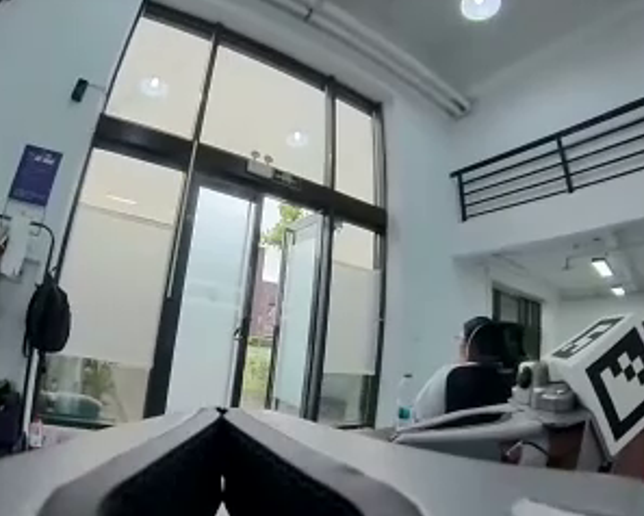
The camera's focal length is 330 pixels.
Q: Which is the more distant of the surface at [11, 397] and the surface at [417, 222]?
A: The surface at [417, 222]
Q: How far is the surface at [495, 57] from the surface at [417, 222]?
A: 3.07m
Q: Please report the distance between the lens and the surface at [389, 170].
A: 4.42m
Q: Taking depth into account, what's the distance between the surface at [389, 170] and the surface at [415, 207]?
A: 0.61m
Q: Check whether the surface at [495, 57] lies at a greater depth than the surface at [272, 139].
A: Yes
